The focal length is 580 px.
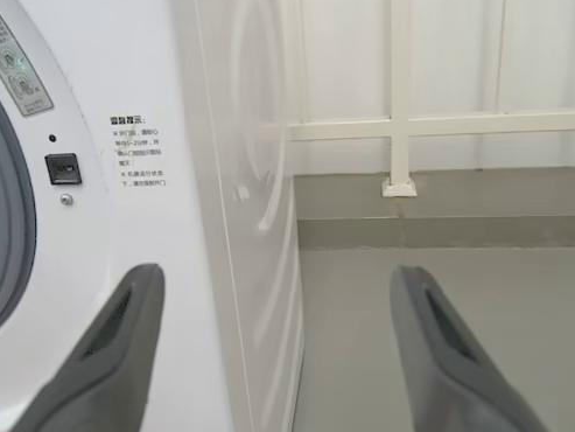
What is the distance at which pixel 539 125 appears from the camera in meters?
1.201

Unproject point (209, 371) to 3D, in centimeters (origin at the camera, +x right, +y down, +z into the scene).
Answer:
(-5.8, 11.4, 42.5)

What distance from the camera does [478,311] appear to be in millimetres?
984

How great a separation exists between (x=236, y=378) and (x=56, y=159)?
217mm

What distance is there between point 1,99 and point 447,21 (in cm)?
99.9

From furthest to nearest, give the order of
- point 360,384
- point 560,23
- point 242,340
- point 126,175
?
point 560,23 > point 360,384 > point 242,340 > point 126,175

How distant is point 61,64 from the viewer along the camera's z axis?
1.099 ft

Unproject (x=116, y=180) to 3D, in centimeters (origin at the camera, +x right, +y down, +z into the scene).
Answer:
(-11.1, -2.3, 36.5)

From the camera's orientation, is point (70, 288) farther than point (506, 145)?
No

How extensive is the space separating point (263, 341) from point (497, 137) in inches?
36.97

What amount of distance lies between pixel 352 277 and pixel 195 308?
0.709 meters

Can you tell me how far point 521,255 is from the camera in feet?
3.738

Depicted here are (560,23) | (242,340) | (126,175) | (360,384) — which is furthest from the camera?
(560,23)

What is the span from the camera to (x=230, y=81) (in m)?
0.434

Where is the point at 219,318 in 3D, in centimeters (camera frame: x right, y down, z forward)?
(-4.9, 7.2, 41.2)

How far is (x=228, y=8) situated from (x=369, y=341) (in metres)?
0.637

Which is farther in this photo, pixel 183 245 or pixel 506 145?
pixel 506 145

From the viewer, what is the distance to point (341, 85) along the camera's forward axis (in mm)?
1205

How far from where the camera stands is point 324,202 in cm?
124.6

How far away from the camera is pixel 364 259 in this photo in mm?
1148

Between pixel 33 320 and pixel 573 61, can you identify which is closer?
pixel 33 320

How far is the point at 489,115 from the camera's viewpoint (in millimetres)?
1197

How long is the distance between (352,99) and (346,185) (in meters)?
0.202
